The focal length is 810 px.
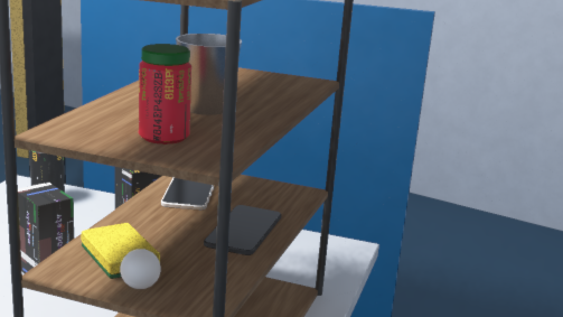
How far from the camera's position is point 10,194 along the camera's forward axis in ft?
3.224

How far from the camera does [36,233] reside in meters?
1.388

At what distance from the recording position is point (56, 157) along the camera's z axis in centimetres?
173.5

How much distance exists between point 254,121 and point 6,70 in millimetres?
337

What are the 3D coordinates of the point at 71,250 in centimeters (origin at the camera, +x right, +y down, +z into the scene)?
(-29.6, 12.9, 112.1)

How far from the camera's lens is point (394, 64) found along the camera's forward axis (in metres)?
1.945

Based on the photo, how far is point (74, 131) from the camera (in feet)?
3.314

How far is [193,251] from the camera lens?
1.149m

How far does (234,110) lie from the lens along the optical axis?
0.861m

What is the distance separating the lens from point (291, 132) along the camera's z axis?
2068mm

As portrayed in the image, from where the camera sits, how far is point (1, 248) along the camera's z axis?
1553 millimetres

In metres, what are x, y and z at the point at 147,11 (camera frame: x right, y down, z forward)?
(-0.344, -0.375, 2.082)

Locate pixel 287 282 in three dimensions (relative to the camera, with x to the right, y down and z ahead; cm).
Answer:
(1.0, 22.8, 149.2)
